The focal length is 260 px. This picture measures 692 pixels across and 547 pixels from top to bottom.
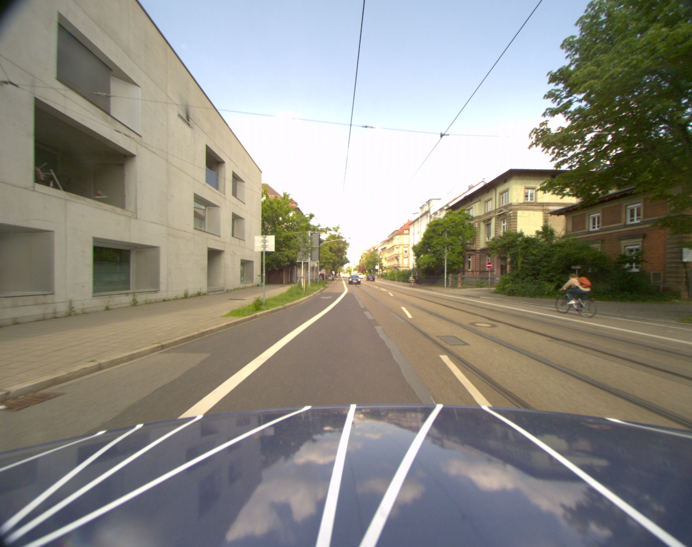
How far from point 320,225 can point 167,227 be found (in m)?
23.0

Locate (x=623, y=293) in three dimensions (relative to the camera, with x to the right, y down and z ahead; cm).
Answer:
(1678, 123, 1484)

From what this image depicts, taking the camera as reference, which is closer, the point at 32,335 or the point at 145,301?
the point at 32,335

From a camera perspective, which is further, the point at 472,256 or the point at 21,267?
the point at 472,256

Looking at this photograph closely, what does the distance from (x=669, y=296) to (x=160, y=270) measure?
28.4 meters

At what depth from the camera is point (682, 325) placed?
8.69m

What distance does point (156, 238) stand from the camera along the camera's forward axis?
12436mm

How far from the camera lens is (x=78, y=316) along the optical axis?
29.0ft

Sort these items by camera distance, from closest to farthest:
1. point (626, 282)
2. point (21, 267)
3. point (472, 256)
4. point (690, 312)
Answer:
1. point (21, 267)
2. point (690, 312)
3. point (626, 282)
4. point (472, 256)

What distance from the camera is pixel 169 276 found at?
13.2 m

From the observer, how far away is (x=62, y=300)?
27.4 ft

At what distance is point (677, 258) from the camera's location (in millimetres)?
14433

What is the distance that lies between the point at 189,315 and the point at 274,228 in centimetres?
2460

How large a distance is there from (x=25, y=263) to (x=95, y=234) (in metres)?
2.14

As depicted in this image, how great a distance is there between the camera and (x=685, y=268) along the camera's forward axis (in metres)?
14.3

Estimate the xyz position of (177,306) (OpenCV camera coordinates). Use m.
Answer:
(-7.67, 1.54, 11.89)

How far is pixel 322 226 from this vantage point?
34.9 meters

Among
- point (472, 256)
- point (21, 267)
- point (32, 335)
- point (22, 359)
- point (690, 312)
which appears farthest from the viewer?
point (472, 256)

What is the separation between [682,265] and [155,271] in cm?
2882

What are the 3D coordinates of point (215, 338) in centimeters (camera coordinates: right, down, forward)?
(-359, 182, 717)

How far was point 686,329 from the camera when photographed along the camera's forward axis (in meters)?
8.36

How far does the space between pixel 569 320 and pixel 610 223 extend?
1514 cm

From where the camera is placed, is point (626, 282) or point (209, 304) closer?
point (209, 304)
